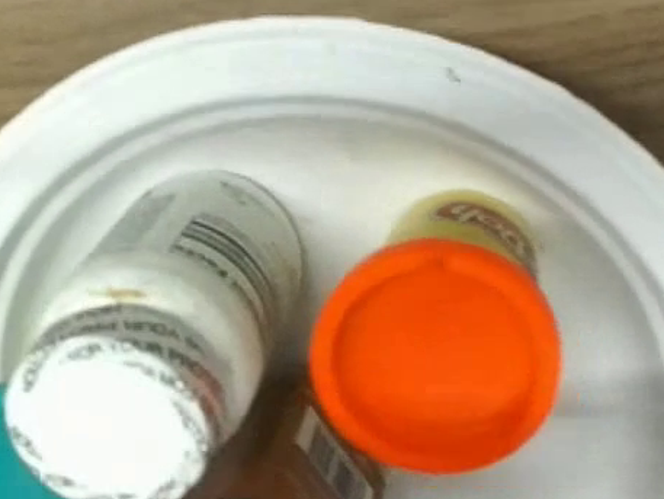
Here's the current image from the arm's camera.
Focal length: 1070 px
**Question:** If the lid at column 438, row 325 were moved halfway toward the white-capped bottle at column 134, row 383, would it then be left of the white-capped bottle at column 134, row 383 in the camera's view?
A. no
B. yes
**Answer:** A.

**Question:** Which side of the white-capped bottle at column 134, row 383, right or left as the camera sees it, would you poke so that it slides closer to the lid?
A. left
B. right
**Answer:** A.

